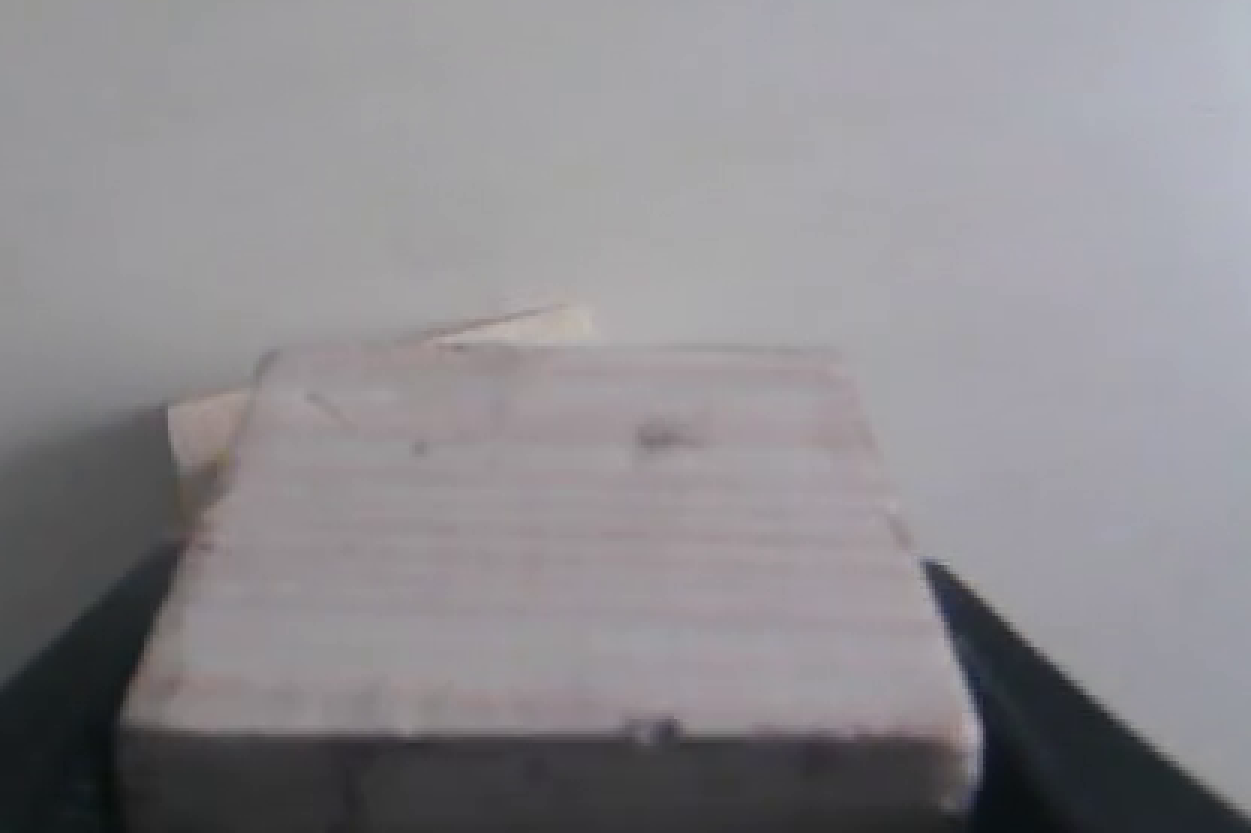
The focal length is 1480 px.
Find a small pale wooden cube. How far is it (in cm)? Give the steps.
Pixel: (548, 726)
Endpoints: (127, 700), (969, 700)
Apparent size = 969 − 127 = 842 px
Actual size ≈ 4.7 cm
Depth = focal length × actual size / apparent size = 1480 × 4.7 / 842 = 8.3 cm
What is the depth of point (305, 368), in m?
0.12
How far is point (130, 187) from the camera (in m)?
0.34
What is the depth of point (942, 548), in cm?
37.5
